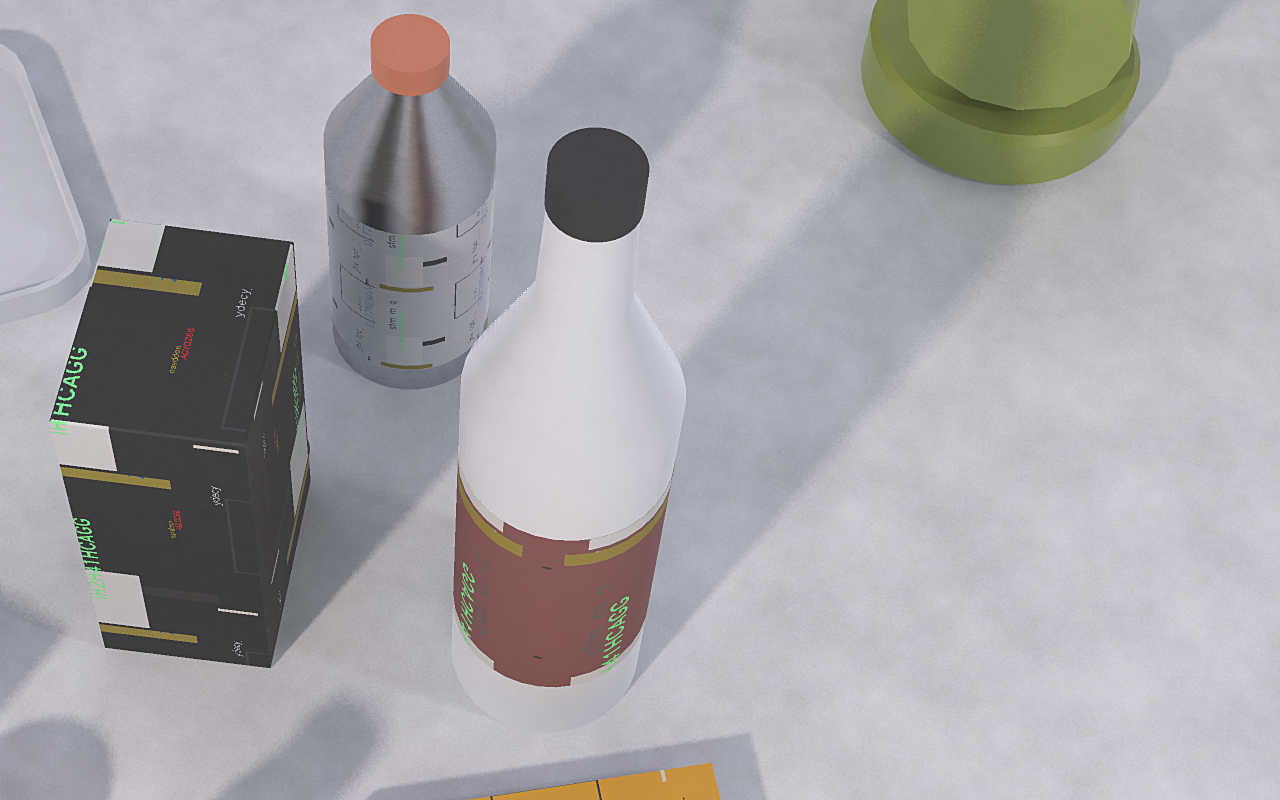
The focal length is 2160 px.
Prompt: distance from camera to the box at pixel (187, 440)?
A. 72.9 centimeters
B. 42.7 centimeters
C. 25.0 centimeters
D. 14.6 centimeters
Response: A. 72.9 centimeters

Prompt: Where along the depth axis is the bottle at pixel (409, 211), counting from the camera?
A. 84.4 centimeters
B. 623.0 centimeters
C. 164.3 centimeters
D. 319.9 centimeters
Response: A. 84.4 centimeters

Prompt: Which sits in front relative to the camera, point (829, 790) or point (1082, 131)?
A. point (829, 790)
B. point (1082, 131)
Response: A. point (829, 790)

Prompt: What's the camera depth reading for point (443, 556)?
A. 51.4 centimeters
B. 157.4 centimeters
C. 89.9 centimeters
Response: C. 89.9 centimeters

Prompt: what is distance of point (291, 544) to the camera
A. 87.8 centimeters
B. 41.9 centimeters
Response: A. 87.8 centimeters

Prompt: How far from the camera would you say point (581, 297) is?
A. 66.0 centimeters
B. 35.5 centimeters
Response: A. 66.0 centimeters

